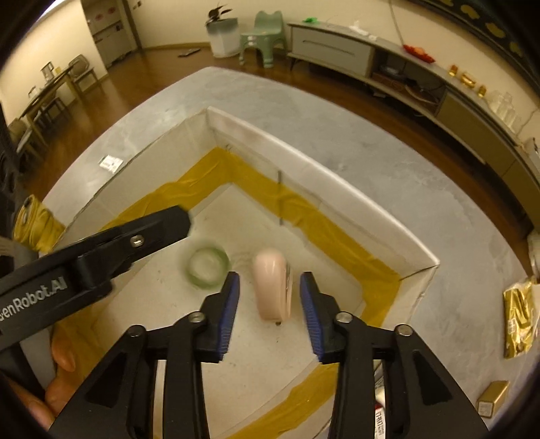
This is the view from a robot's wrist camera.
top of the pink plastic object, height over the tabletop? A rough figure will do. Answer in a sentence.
Measured up from the tabletop, the highest point of the pink plastic object is at 63 mm.

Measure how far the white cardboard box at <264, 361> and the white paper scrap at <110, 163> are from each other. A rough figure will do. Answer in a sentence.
In the real scene, the white cardboard box at <264, 361> and the white paper scrap at <110, 163> are separated by 447 mm, point to point.

